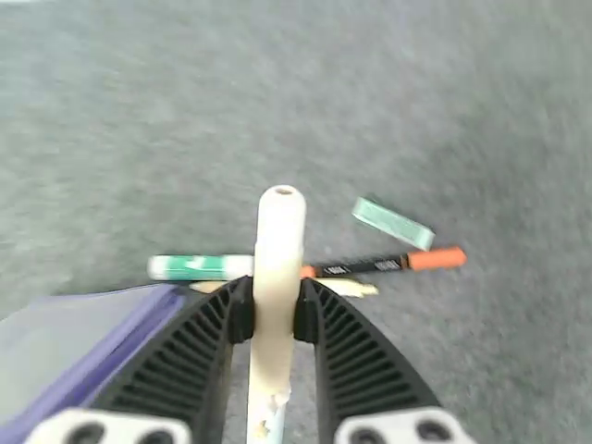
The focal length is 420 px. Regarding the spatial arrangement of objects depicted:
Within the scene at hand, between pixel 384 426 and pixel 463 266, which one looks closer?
pixel 384 426

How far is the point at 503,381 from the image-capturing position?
297mm

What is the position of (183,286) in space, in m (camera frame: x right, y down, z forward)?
(-0.098, 0.051, 0.338)

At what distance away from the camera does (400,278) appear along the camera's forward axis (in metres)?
0.322

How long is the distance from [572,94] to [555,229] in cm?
11.3

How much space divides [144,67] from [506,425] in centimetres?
41.8

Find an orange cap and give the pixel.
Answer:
(437, 259)

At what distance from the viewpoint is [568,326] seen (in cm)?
30.0

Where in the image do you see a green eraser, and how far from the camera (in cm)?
(393, 225), 31.9 cm

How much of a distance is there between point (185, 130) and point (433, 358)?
0.913ft

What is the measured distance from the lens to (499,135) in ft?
1.104

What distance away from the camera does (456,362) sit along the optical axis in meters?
0.304

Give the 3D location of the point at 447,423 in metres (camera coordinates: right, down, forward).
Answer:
(0.026, 0.036, 0.075)

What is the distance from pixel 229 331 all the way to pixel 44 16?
0.457m

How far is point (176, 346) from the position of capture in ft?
0.316

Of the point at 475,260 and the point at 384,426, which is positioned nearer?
the point at 384,426

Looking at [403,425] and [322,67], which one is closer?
[403,425]

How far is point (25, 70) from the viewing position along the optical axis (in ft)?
1.336

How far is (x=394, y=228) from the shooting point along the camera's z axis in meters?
0.318

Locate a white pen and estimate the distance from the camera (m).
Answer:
(279, 232), 0.116 m
